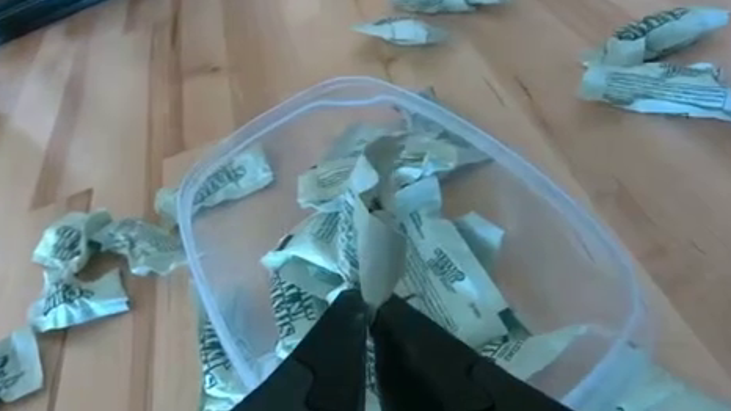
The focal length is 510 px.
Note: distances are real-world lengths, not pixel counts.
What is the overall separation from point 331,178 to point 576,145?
0.101 metres

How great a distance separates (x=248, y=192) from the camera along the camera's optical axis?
0.775ft

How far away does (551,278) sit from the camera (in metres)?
0.173

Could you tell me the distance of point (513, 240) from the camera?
7.32 inches

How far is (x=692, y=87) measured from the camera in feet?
0.648

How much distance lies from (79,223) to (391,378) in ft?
0.722

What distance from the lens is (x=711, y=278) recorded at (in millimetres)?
161

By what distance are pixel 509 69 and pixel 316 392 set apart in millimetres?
218

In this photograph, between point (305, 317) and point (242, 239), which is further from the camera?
point (242, 239)

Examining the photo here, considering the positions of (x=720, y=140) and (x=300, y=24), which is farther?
(x=300, y=24)

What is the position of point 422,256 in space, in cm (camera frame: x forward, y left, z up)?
(16.9, -1.8, -1.7)

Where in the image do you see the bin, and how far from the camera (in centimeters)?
(601, 258), 17.3 centimeters

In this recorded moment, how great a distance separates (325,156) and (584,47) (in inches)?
5.09

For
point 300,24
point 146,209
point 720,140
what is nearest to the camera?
point 720,140

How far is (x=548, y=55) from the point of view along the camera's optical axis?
248 mm

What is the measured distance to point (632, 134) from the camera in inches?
8.07

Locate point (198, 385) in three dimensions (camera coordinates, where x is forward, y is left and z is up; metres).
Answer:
(0.176, 0.060, -0.065)

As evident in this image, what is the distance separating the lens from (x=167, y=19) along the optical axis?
0.391 meters

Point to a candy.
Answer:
[377,243]
